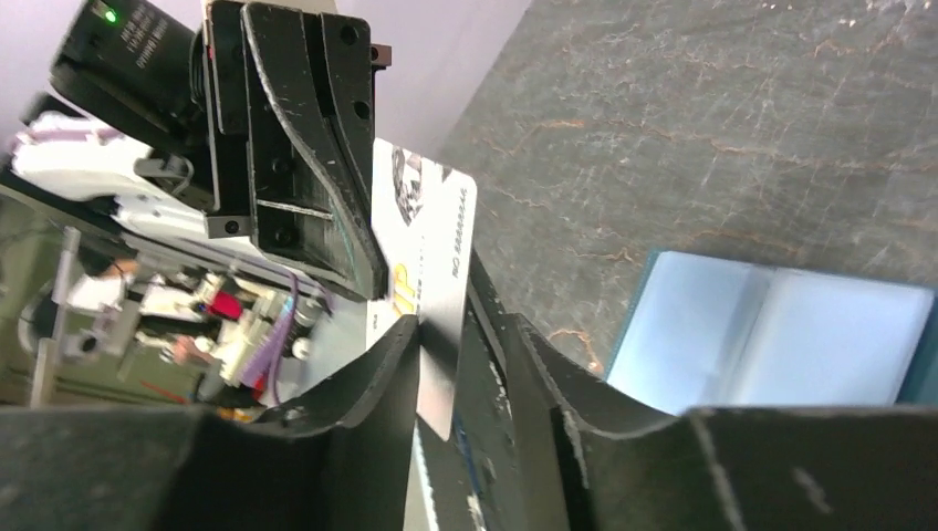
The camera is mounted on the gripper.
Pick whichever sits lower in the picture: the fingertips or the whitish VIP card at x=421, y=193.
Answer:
The fingertips.
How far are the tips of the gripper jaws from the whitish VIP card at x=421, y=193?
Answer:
Roughly 0.042 metres.
